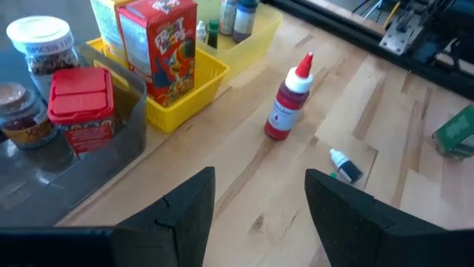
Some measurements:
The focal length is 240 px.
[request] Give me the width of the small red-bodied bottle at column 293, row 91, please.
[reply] 3.1 cm
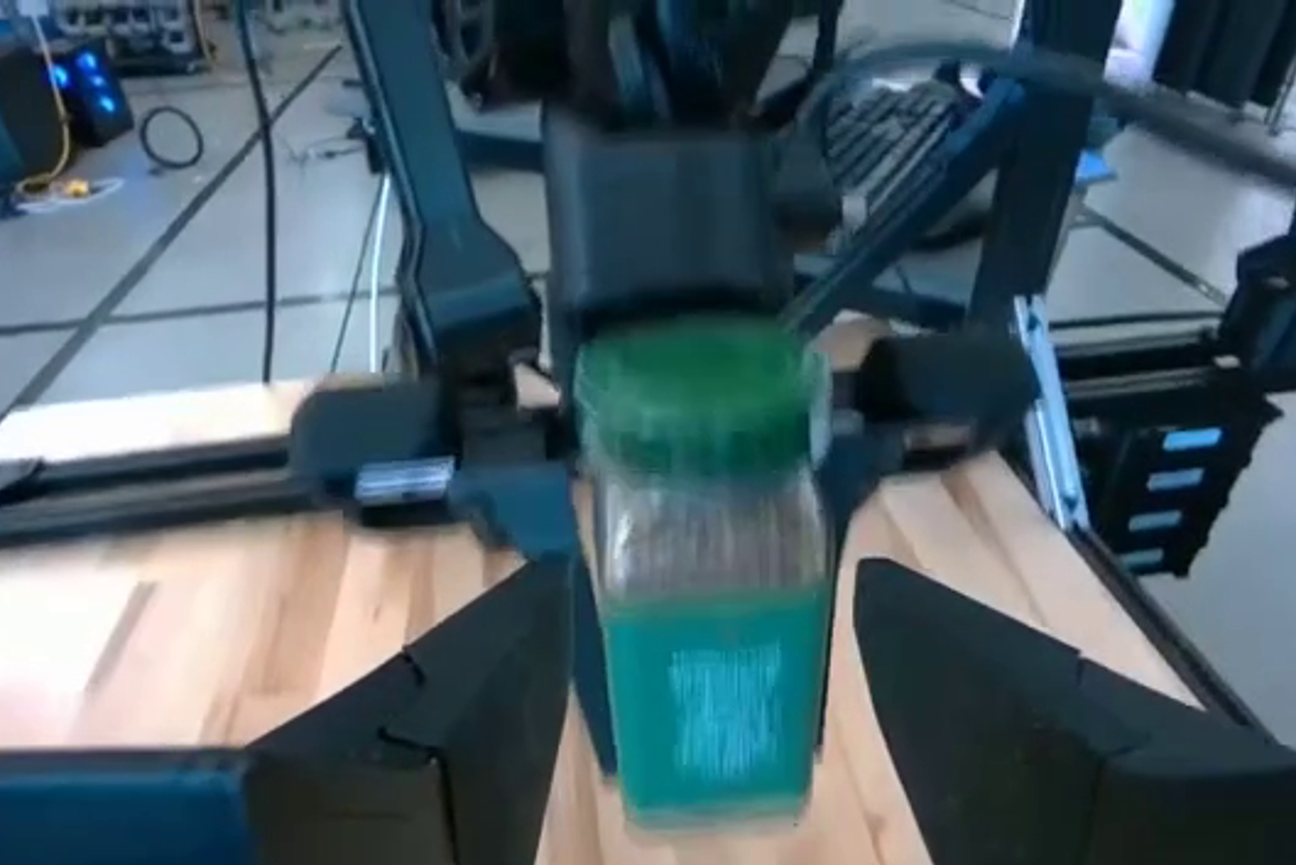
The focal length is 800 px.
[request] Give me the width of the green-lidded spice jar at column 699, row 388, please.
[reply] 4.1 cm
